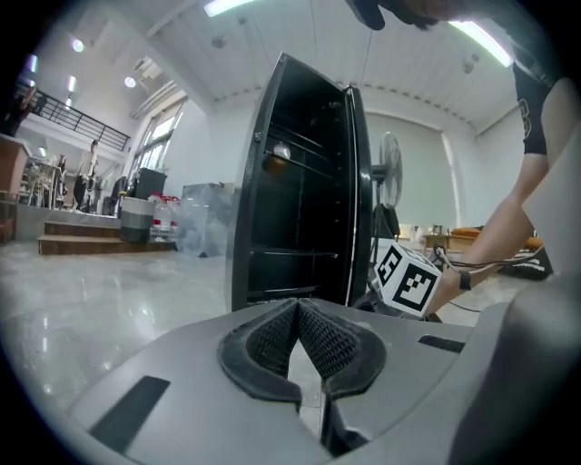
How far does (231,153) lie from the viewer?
1881mm

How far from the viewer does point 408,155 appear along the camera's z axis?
1.669 meters

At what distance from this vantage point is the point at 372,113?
5.775ft

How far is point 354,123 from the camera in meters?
0.457

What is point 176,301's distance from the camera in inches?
16.46

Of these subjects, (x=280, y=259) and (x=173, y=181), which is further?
(x=173, y=181)

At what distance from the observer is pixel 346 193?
47.2 cm

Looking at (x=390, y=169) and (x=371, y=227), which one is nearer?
(x=371, y=227)

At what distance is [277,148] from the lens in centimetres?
37.8

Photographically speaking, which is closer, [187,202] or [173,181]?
[187,202]

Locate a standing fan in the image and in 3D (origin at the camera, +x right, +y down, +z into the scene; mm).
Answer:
(388,173), at (928, -577, 1147)

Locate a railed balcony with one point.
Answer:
(78,117)

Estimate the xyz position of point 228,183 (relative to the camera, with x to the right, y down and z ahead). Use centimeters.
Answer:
(-96.1, -68.9, 182.8)

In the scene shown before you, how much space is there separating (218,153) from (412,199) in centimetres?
315.2

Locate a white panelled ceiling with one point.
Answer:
(299, 45)

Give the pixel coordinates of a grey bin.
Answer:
(136, 218)

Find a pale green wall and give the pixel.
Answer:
(423, 173)

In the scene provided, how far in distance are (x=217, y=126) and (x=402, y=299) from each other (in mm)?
3117

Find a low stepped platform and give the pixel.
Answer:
(82, 242)

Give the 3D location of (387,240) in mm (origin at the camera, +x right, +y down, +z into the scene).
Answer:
(1139, 112, 1499)

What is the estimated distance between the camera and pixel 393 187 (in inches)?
47.53

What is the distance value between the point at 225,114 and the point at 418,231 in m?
3.766

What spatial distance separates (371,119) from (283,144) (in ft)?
8.272
